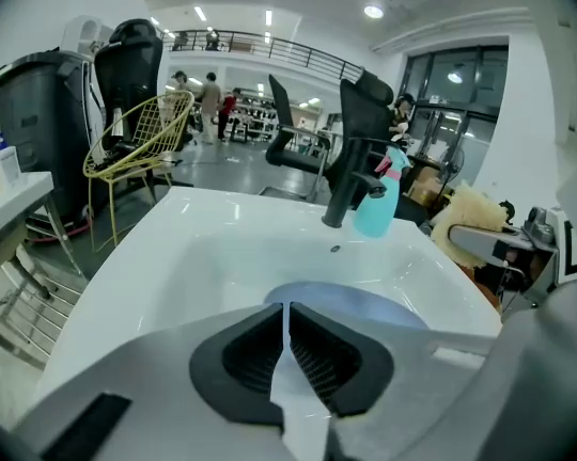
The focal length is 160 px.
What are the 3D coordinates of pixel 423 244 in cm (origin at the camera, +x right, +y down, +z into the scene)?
(37.2, 4.4, 36.9)

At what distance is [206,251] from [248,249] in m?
0.068

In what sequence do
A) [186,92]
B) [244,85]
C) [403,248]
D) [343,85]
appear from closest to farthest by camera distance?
[403,248]
[186,92]
[343,85]
[244,85]

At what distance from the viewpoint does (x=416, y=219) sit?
697 mm

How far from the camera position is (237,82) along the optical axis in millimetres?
3873

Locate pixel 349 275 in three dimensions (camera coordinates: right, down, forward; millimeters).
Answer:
(137, 103, 343)

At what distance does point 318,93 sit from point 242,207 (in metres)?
6.150

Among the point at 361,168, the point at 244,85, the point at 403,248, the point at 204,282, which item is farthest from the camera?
the point at 244,85

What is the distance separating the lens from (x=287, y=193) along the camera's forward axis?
1698mm

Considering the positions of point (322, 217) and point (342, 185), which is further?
point (322, 217)

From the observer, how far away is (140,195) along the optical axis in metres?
1.059

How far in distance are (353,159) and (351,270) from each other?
229 mm

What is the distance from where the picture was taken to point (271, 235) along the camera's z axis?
0.277m

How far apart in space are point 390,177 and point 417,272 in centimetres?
25.4

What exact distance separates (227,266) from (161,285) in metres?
0.111

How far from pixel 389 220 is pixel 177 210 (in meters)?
0.429

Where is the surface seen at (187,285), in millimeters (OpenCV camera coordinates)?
(-132, 74, 188)

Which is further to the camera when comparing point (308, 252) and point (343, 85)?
point (343, 85)

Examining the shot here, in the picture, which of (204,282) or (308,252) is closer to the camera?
(204,282)

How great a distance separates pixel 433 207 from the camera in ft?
7.791

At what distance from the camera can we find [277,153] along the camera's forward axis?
1.063m

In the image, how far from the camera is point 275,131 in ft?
16.090

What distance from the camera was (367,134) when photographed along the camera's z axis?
83.1 centimetres
